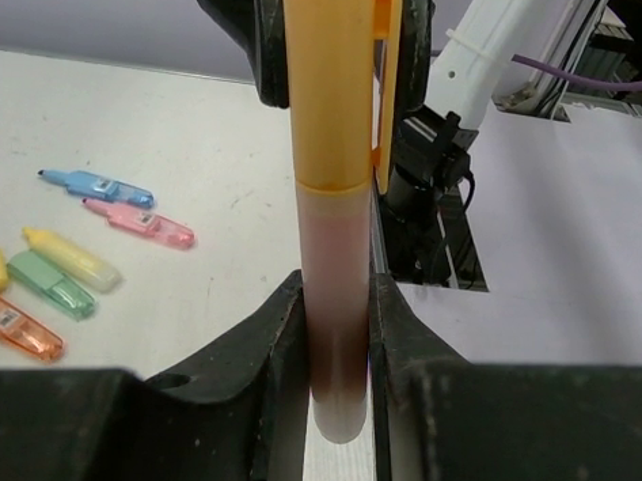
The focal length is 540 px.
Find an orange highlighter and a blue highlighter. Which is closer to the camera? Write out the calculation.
Orange highlighter: pixel (342, 7), depth ≈ 7.9 cm
Blue highlighter: pixel (80, 184), depth ≈ 52.9 cm
Depths: 7.9 < 52.9
Closer: orange highlighter
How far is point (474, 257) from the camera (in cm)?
60.7
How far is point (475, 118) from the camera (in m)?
0.50
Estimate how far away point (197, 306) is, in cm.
47.8
